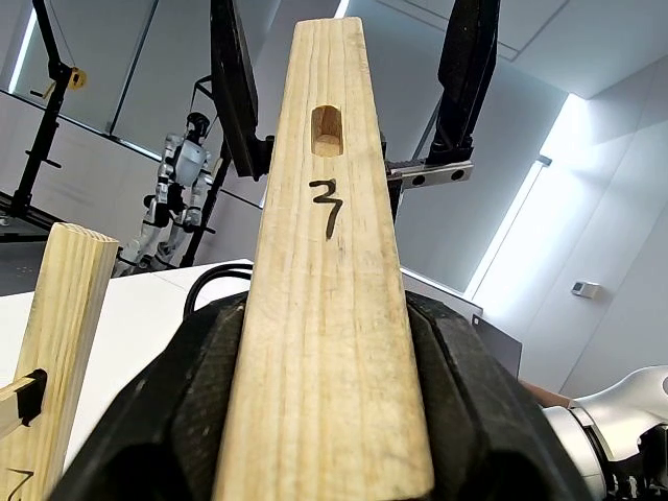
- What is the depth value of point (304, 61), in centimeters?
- 14.2 centimeters
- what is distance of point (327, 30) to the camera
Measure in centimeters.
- 15.3 centimeters
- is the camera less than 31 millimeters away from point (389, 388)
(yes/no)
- no
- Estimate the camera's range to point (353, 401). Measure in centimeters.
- 6.4 centimeters
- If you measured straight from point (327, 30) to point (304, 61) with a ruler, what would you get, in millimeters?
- 27 millimeters
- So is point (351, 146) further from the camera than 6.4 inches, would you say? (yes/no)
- no
